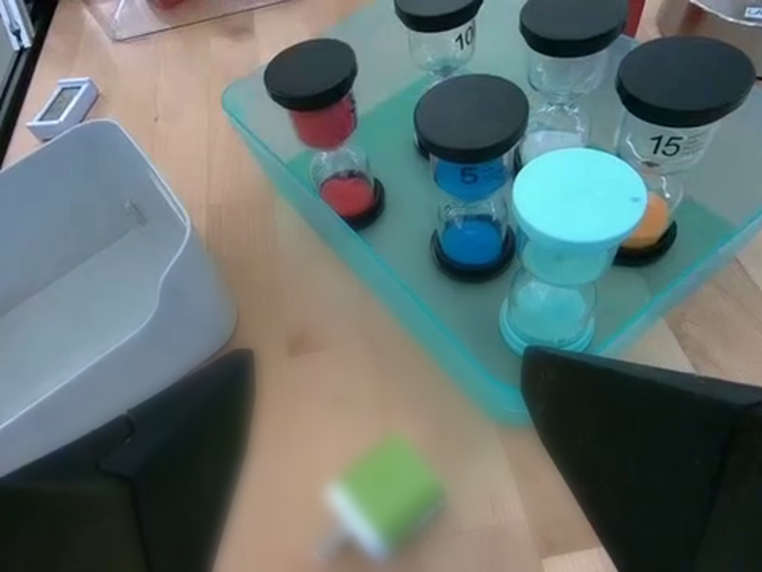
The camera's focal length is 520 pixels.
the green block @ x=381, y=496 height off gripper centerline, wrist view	down by 93 millimeters
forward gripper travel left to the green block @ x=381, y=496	64 millimeters
